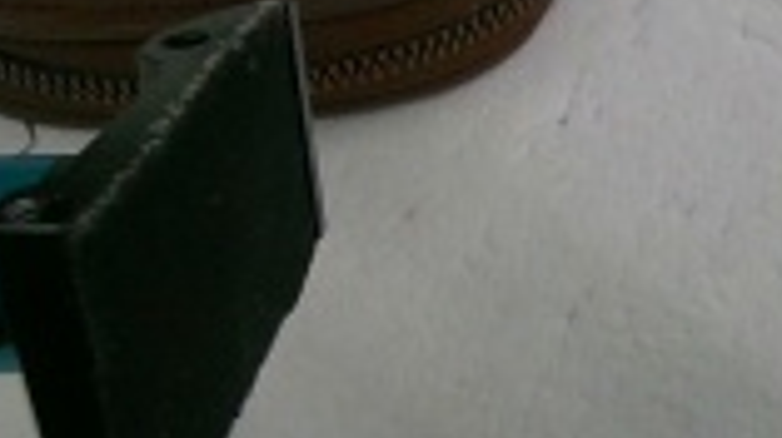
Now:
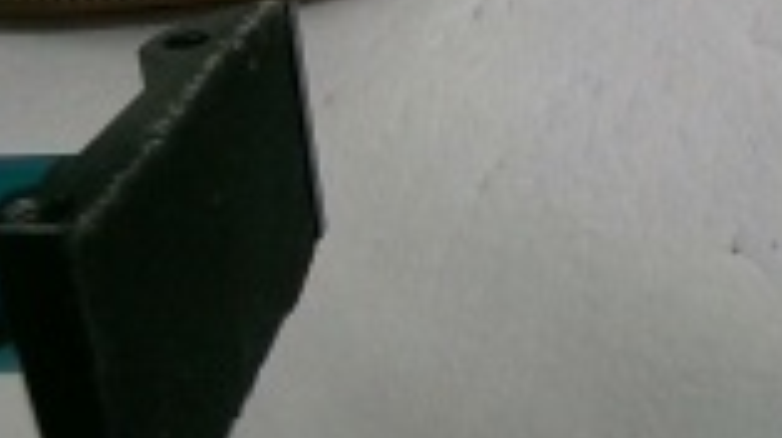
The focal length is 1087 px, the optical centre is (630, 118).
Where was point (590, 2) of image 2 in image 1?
[680, 112]
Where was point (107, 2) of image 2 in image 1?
hidden
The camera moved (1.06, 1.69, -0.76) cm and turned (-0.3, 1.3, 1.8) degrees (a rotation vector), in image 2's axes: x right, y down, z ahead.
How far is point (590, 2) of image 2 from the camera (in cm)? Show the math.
Same point in image 1: (680, 112)
Lens distortion: small
Corrected for the turn = (680, 112) rotated by (0.3, -1.3, -1.8) degrees = (655, 105)
Shift in y = 105 - 2 = 103 px
Pixels from centre = 105 - 118 = -13 px
Depth = (focal length * move down - pixels from centre * move ahead) / shift = (1087 * 1.69 - (-13) * (-0.76)) / 103 = (1837.03 - 9.88) / 103 = 1827.15 / 103 = 17.7 cm
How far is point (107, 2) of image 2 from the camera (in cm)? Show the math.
Same point in image 1: hidden, so can't triangulate
Depth ≈ 16.0 cm
